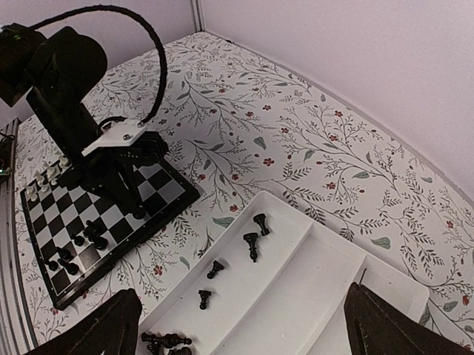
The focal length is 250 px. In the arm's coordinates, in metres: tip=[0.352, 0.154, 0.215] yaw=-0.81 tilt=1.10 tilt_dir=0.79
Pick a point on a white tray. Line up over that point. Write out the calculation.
White tray: pixel (277, 305)
Going straight down, the gripper lands at: (250, 328)
Offset right in the picture ~ 0.032 m
Offset up in the picture ~ 0.028 m
Picture right, in the arm's axes = (cos(yaw), sin(yaw)) = (cos(-0.81), sin(-0.81)) = (0.689, -0.724)
Picture up, in the arm's axes = (-sin(yaw), cos(yaw)) = (0.724, 0.689)
Move = offset right * picture right + offset up * picture up = 0.032 * (0.689, -0.724) + 0.028 * (0.724, 0.689) = (0.042, -0.004) m
Target = tip + move = (0.352, 0.154) + (0.042, -0.004) = (0.394, 0.150) m
Length of the move = sqrt(0.042**2 + (-0.004)**2) = 0.042 m
Lined up before the move (within 0.02 m)? 0.042 >= 0.02, so no
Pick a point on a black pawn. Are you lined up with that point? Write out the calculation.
Black pawn: pixel (218, 266)
Going straight down, the gripper lands at: (250, 328)
Offset right in the picture ~ -0.038 m
Offset up in the picture ~ 0.078 m
Picture right, in the arm's axes = (cos(yaw), sin(yaw)) = (cos(-0.81), sin(-0.81)) = (0.689, -0.724)
Picture up, in the arm's axes = (-sin(yaw), cos(yaw)) = (0.724, 0.689)
Move = offset right * picture right + offset up * picture up = -0.038 * (0.689, -0.724) + 0.078 * (0.724, 0.689) = (0.030, 0.081) m
Target = tip + move = (0.352, 0.154) + (0.030, 0.081) = (0.382, 0.235) m
Length of the move = sqrt(0.030**2 + 0.081**2) = 0.086 m
Lined up (within 0.02 m)? 0.086 >= 0.02, so no
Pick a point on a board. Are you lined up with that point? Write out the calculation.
Board: pixel (60, 212)
Going straight down, the gripper lands at: (250, 328)
Offset right in the picture ~ -0.314 m
Offset up in the picture ~ 0.154 m
Picture right, in the arm's axes = (cos(yaw), sin(yaw)) = (cos(-0.81), sin(-0.81)) = (0.689, -0.724)
Picture up, in the arm's axes = (-sin(yaw), cos(yaw)) = (0.724, 0.689)
Move = offset right * picture right + offset up * picture up = -0.314 * (0.689, -0.724) + 0.154 * (0.724, 0.689) = (-0.105, 0.333) m
Target = tip + move = (0.352, 0.154) + (-0.105, 0.333) = (0.247, 0.487) m
Length of the move = sqrt((-0.105)**2 + 0.333**2) = 0.349 m
Lined up (within 0.02 m)? 0.349 >= 0.02, so no
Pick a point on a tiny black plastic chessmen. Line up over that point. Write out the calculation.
Tiny black plastic chessmen: pixel (259, 218)
Going straight down, the gripper lands at: (250, 328)
Offset right in the picture ~ 0.016 m
Offset up in the picture ~ 0.142 m
Picture right, in the arm's axes = (cos(yaw), sin(yaw)) = (cos(-0.81), sin(-0.81)) = (0.689, -0.724)
Picture up, in the arm's axes = (-sin(yaw), cos(yaw)) = (0.724, 0.689)
Move = offset right * picture right + offset up * picture up = 0.016 * (0.689, -0.724) + 0.142 * (0.724, 0.689) = (0.114, 0.086) m
Target = tip + move = (0.352, 0.154) + (0.114, 0.086) = (0.466, 0.240) m
Length of the move = sqrt(0.114**2 + 0.086**2) = 0.143 m
Lined up before the move (within 0.02 m)? 0.143 >= 0.02, so no
